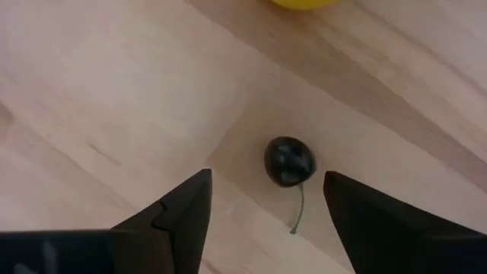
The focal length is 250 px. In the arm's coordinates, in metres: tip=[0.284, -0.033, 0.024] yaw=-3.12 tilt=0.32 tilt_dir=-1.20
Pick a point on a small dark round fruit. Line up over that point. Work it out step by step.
Small dark round fruit: at (288, 158)
Spot straight below the gripper: (265, 172)
Error right in the image ~ 0.011 m
Error up in the image ~ 0.008 m
Image right, in the arm's axes = (cos(yaw), sin(yaw)) = (cos(-3.12), sin(-3.12)) = (-1.000, -0.022)
Image up, in the arm's axes = (-sin(yaw), cos(yaw)) = (0.022, -1.000)
Move = error right * image right + error up * image up = 0.011 * (-1.000, -0.022) + 0.008 * (0.022, -1.000) = (-0.011, -0.008) m
Target = tip + move = (0.284, -0.033) + (-0.011, -0.008) = (0.273, -0.041) m
Distance to move = sqrt((-0.011)**2 + (-0.008)**2) = 0.014 m
Lined up to begin with (within 0.02 m)? 0.014 < 0.02, so yes
